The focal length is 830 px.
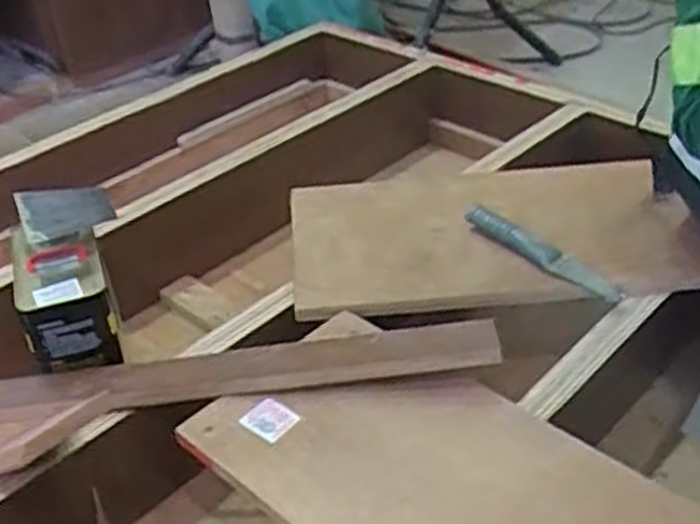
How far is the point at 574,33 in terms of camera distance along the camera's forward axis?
2.08 meters

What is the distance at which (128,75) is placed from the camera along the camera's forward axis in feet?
6.60

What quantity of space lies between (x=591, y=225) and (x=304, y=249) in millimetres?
349

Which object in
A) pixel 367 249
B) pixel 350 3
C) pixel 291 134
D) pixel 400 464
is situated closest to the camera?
pixel 400 464

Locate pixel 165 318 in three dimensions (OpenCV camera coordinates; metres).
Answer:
(-0.251, 0.077, 1.125)

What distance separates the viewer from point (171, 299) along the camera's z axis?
1126mm

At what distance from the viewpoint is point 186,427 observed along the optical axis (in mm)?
755

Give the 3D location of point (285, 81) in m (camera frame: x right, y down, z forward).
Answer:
(-0.120, -0.334, 1.534)

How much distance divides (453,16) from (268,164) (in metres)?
1.25

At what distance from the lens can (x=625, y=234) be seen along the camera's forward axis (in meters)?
0.98

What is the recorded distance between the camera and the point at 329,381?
0.79 metres

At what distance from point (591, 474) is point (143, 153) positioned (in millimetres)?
924

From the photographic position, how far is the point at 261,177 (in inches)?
47.99

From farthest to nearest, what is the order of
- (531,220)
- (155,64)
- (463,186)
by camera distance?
1. (155,64)
2. (463,186)
3. (531,220)

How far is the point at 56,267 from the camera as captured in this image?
2.717ft

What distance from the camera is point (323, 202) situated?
1007mm

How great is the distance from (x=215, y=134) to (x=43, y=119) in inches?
32.24

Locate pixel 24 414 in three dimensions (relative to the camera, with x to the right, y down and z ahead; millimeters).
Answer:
(-323, 151, 817)

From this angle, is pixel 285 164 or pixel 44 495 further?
pixel 285 164

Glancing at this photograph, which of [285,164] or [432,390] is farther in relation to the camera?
[285,164]

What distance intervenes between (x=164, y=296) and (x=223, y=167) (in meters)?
0.20

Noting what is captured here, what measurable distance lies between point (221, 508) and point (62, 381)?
0.21 m

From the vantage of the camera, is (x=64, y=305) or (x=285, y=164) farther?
(x=285, y=164)
